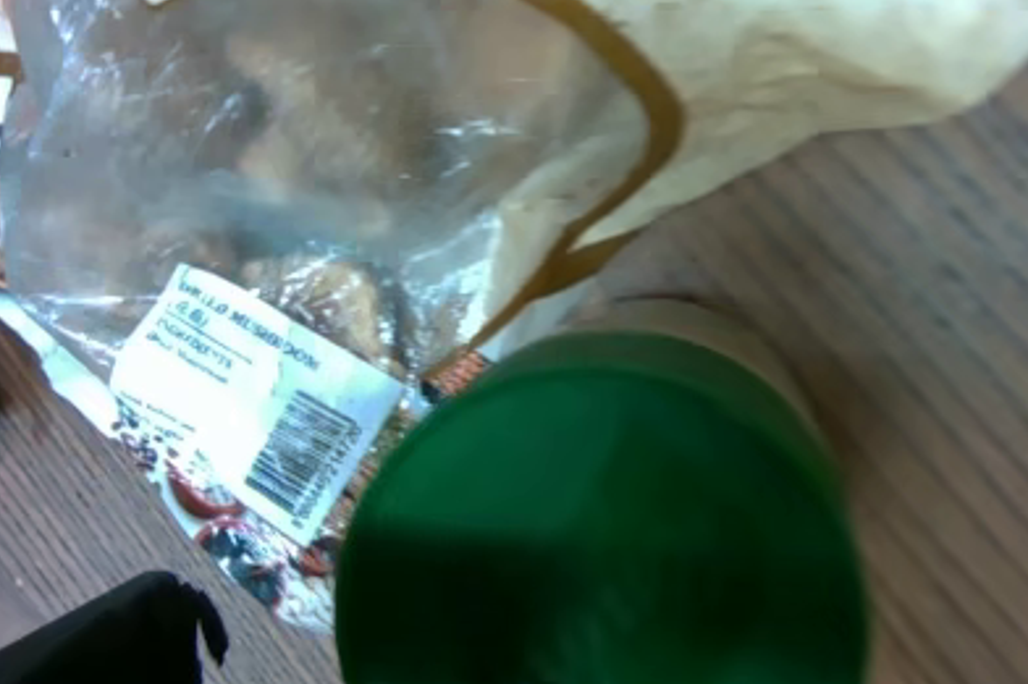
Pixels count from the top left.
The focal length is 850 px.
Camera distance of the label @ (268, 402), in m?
0.165 m

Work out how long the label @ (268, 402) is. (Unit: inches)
1.9 in

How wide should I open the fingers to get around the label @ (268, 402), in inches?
1.3 in

